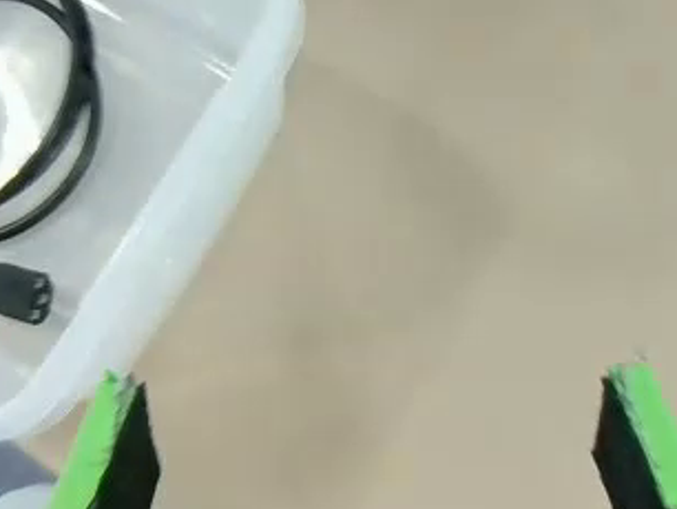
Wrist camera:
Pixel (36, 286) appears at a camera distance of 12.8 in.
Pixel (532, 406) appears at a camera distance of 13.4 in.
Pixel (611, 260) appears at a camera distance of 13.8 in.
